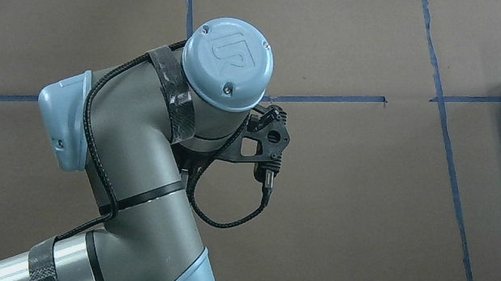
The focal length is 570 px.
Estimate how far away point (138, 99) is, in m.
0.46
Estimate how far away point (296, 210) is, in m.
0.83
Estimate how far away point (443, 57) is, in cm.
93.2
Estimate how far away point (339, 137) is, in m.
0.88
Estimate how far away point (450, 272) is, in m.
0.80
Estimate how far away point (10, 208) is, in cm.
83.1
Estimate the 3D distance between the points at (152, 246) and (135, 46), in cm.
55.3
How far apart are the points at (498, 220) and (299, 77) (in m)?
0.37
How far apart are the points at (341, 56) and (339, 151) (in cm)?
17.1
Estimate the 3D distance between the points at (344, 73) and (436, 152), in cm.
19.0
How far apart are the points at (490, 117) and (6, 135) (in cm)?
75.5
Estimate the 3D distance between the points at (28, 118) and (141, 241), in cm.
51.0
